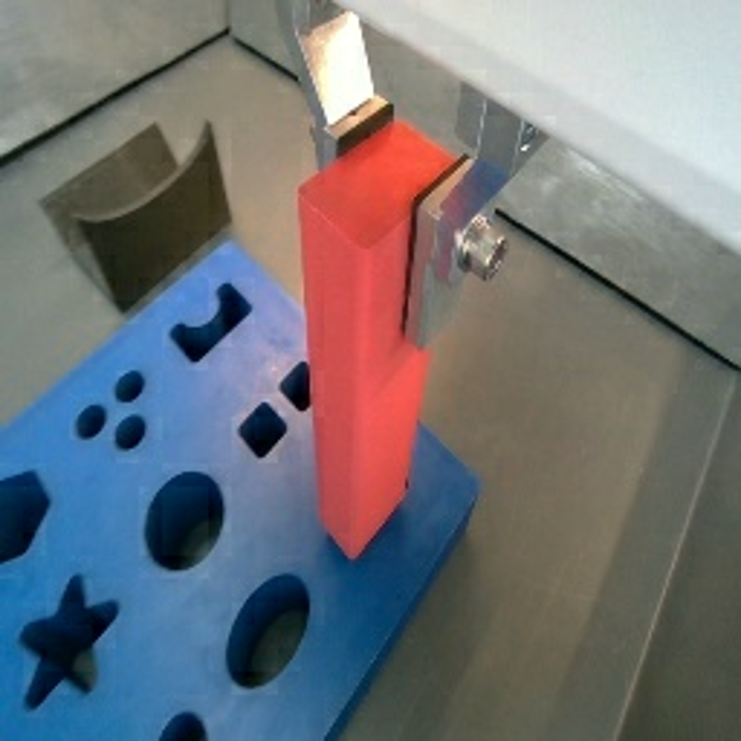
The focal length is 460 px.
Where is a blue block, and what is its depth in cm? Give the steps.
Location: (157, 505)
Endpoints: (31, 408), (349, 712)
Apparent size = sqrt((349 - 31)^2 + (712 - 408)^2) = 440 px
True size ≈ 23.4 cm
Depth = focal length * true size / apparent size = 460 * 23.4 / 440 = 24.5 cm
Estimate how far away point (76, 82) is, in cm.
50.9
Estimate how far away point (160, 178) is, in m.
0.446
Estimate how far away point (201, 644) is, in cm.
21.8
